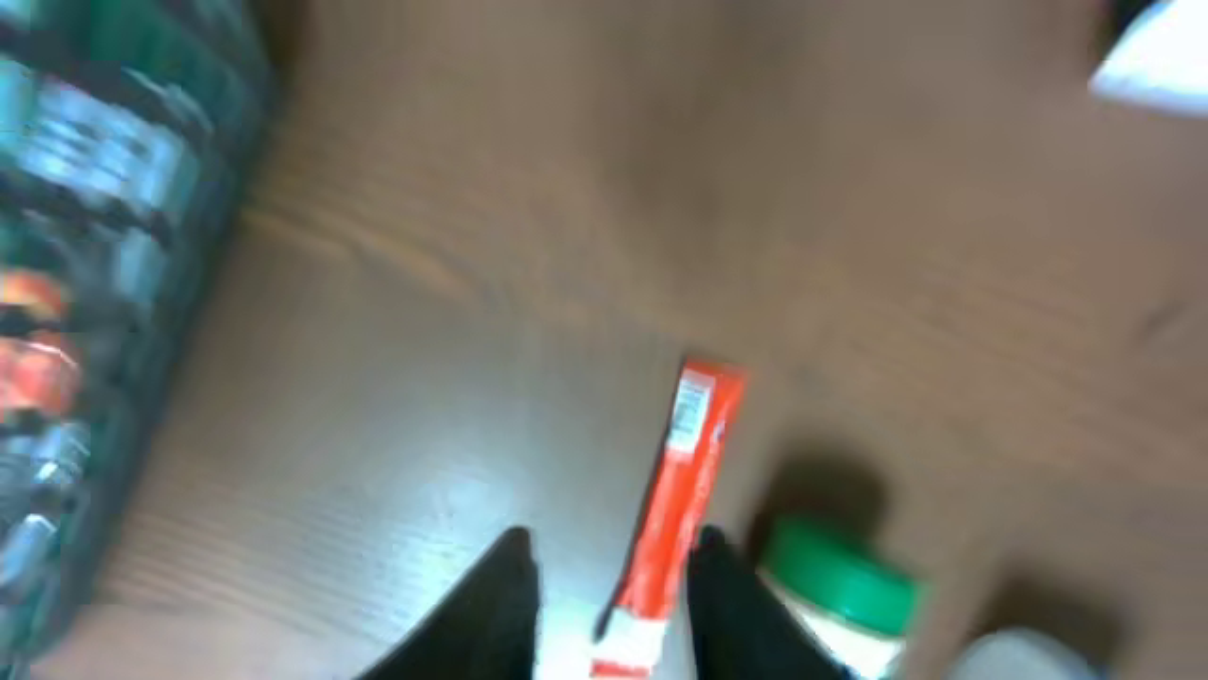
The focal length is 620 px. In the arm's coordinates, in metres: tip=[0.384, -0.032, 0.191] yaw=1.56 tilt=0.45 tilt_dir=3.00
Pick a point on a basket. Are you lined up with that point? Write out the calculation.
Basket: at (95, 284)
Spot straight below the gripper: (579, 403)
Gap right in the image ≈ -0.187 m
Gap up in the image ≈ 0.050 m
Image right, in the arm's axes = (cos(yaw), sin(yaw)) = (cos(1.56), sin(1.56)) = (0.011, 1.000)
Image up, in the arm's axes = (-sin(yaw), cos(yaw)) = (-1.000, 0.011)
Move = gap right · image right + gap up · image up = -0.187 · (0.011, 1.000) + 0.050 · (-1.000, 0.011) = (-0.052, -0.186) m
Goal = tip + move = (0.384, -0.032) + (-0.052, -0.186) = (0.332, -0.218) m
Distance to move = √((-0.052)² + (-0.186)²) = 0.193 m
Lined up (within 0.02 m)? 0.193 ≥ 0.02, so no
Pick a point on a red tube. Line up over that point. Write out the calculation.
Red tube: at (671, 495)
Spot straight below the gripper: (579, 403)
Gap right in the image ≈ 0.044 m
Gap up in the image ≈ -0.044 m
Image right, in the arm's axes = (cos(yaw), sin(yaw)) = (cos(1.56), sin(1.56)) = (0.011, 1.000)
Image up, in the arm's axes = (-sin(yaw), cos(yaw)) = (-1.000, 0.011)
Move = gap right · image right + gap up · image up = 0.044 · (0.011, 1.000) + (-0.044) · (-1.000, 0.011) = (0.044, 0.044) m
Goal = tip + move = (0.384, -0.032) + (0.044, 0.044) = (0.428, 0.012) m
Distance to move = √(0.044² + 0.044²) = 0.062 m
Lined up to begin with (within 0.02 m)? 0.062 ≥ 0.02, so no
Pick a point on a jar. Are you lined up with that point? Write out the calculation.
Jar: at (840, 584)
Spot straight below the gripper: (579, 403)
Gap right in the image ≈ 0.105 m
Gap up in the image ≈ -0.065 m
Image right, in the arm's axes = (cos(yaw), sin(yaw)) = (cos(1.56), sin(1.56)) = (0.011, 1.000)
Image up, in the arm's axes = (-sin(yaw), cos(yaw)) = (-1.000, 0.011)
Move = gap right · image right + gap up · image up = 0.105 · (0.011, 1.000) + (-0.065) · (-1.000, 0.011) = (0.066, 0.104) m
Goal = tip + move = (0.384, -0.032) + (0.066, 0.104) = (0.450, 0.072) m
Distance to move = √(0.066² + 0.104²) = 0.123 m
Lined up (within 0.02 m)? 0.123 ≥ 0.02, so no
